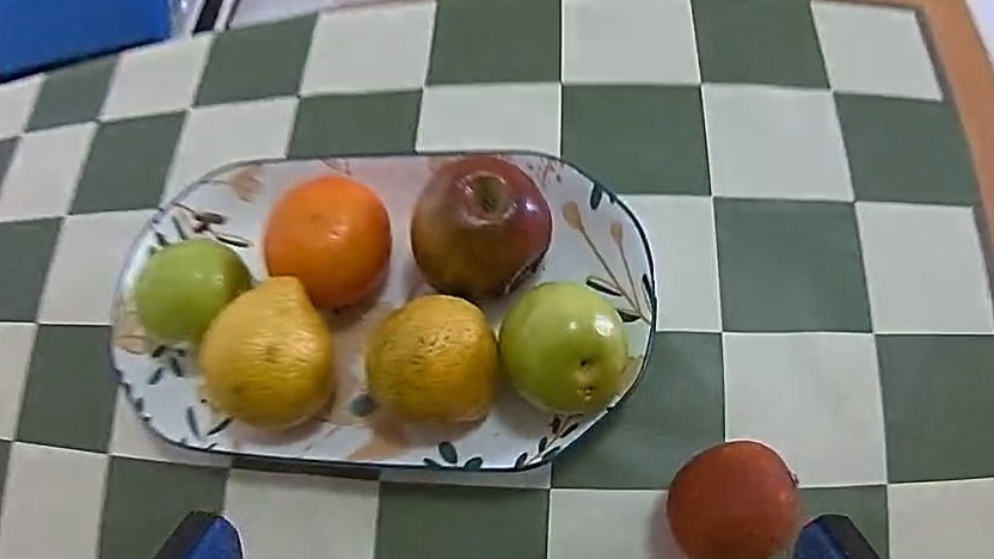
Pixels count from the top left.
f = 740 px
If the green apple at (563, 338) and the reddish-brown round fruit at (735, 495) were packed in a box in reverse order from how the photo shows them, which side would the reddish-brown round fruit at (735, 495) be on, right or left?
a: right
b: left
b
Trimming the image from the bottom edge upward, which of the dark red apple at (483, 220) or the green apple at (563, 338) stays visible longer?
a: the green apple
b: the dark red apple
b
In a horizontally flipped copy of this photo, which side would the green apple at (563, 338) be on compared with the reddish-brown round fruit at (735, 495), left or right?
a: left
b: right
b
